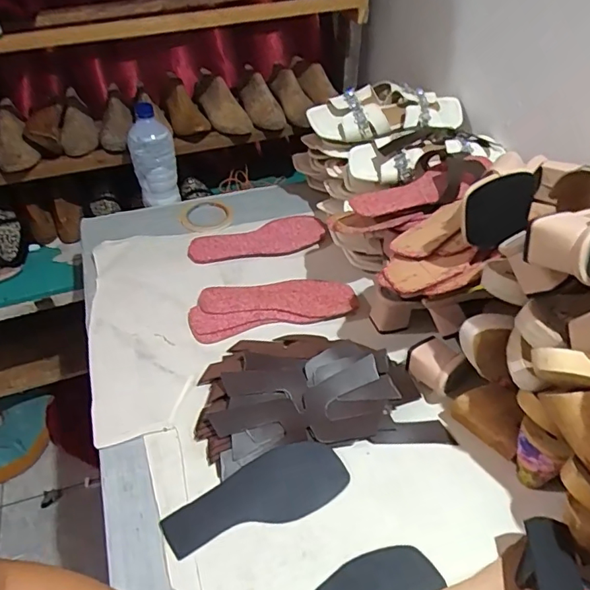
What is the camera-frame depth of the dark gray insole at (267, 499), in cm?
57.8
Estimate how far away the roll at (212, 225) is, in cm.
97.9
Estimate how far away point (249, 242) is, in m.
0.90
